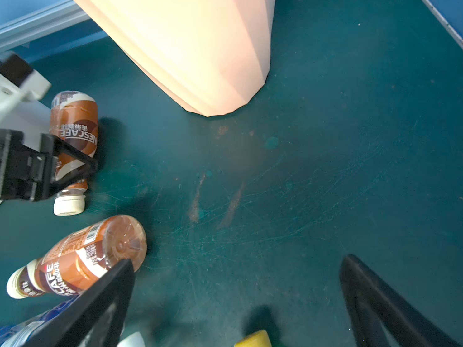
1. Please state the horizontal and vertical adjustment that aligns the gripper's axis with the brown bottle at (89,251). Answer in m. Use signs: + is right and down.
-0.122, 0.070
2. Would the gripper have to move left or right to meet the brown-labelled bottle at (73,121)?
left
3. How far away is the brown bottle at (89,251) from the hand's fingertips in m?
0.157
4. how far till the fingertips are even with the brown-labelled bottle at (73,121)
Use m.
0.218
